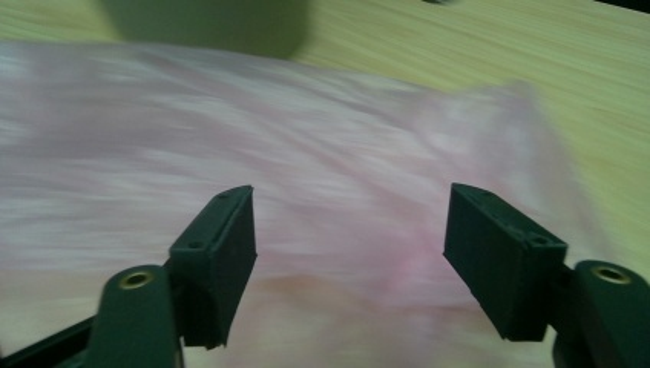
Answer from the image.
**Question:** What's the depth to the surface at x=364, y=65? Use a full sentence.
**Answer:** The z-distance from the camera to the surface at x=364, y=65 is 27 cm.

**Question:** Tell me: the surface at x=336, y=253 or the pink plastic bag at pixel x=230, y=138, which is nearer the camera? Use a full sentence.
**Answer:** Of the two, the surface at x=336, y=253 and the pink plastic bag at pixel x=230, y=138, the one nearest the camera is the surface at x=336, y=253.

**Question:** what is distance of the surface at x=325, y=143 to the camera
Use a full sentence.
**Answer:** The distance from the camera to the surface at x=325, y=143 is 21 cm.

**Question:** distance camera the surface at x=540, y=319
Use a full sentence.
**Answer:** Along the camera's viewing axis, the surface at x=540, y=319 is 7 cm out.

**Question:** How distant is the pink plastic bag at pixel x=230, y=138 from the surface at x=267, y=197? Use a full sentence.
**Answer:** The vector from the surface at x=267, y=197 to the pink plastic bag at pixel x=230, y=138 has a length of 5 cm.

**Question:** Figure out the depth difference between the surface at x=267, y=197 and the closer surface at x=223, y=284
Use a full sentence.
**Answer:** Measured from the camera, the surface at x=267, y=197 sits behind the surface at x=223, y=284 by 11 cm.

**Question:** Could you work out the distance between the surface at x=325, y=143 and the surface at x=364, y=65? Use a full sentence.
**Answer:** Going straight from the surface at x=325, y=143 to the surface at x=364, y=65 covers 10 cm.

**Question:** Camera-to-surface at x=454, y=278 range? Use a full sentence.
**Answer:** The surface at x=454, y=278 has a depth from the camera of 16 cm.

